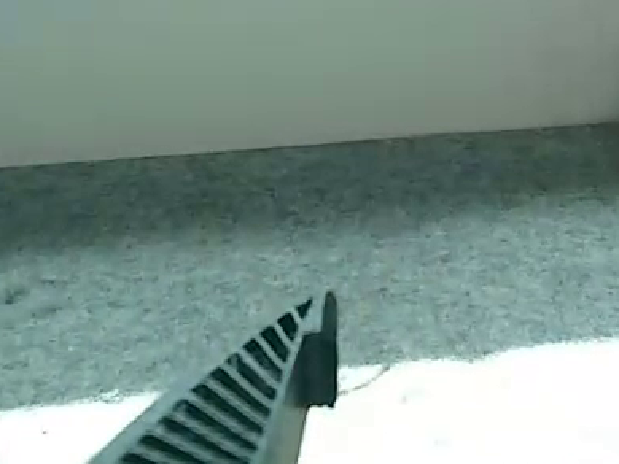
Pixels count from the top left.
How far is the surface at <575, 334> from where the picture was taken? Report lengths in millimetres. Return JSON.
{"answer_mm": 344}
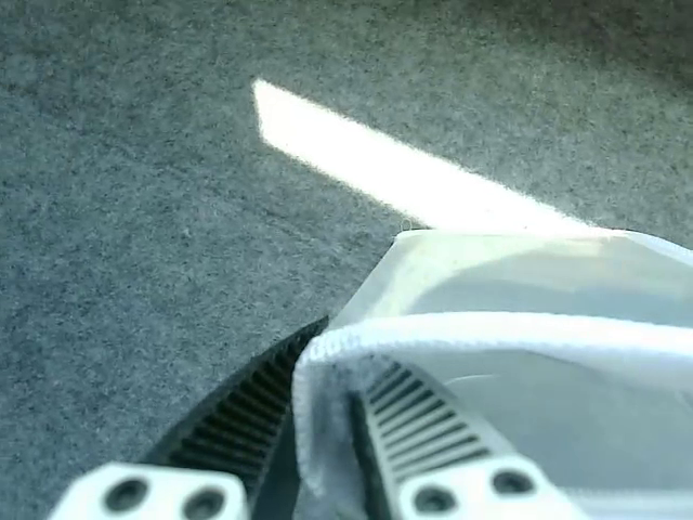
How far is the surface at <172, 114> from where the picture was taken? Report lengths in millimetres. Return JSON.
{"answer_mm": 310}
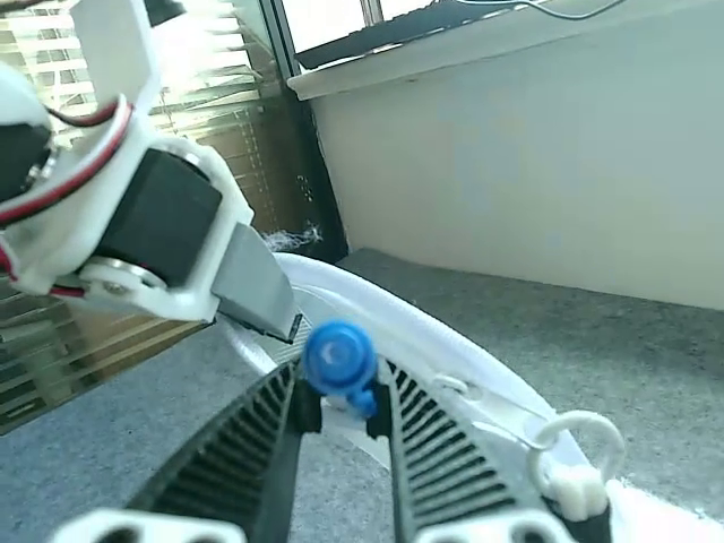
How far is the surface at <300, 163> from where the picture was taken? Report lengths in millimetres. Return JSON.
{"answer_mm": 766}
